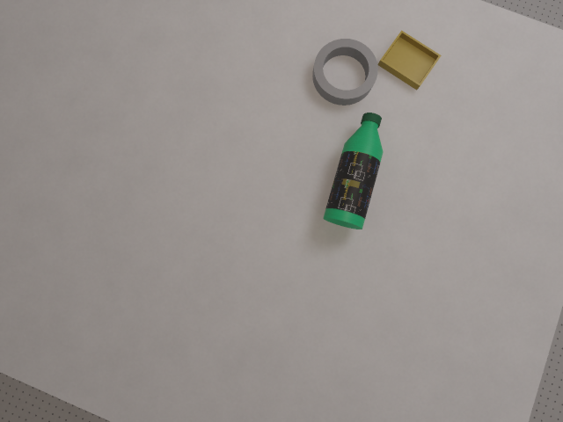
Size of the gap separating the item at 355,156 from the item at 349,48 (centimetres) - 3.4 centimetres
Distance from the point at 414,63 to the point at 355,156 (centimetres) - 22.4 centimetres
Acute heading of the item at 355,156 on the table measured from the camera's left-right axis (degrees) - 73 deg
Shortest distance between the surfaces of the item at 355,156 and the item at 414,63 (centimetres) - 9.6 centimetres
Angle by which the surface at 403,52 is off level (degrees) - 0 deg
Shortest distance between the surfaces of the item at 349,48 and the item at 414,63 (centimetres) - 1.0 centimetres
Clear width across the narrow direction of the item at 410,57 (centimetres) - 6.0 centimetres
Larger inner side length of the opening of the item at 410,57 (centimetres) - 7.3 centimetres
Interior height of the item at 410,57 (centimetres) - 1.1 centimetres
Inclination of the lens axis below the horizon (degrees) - 83 deg
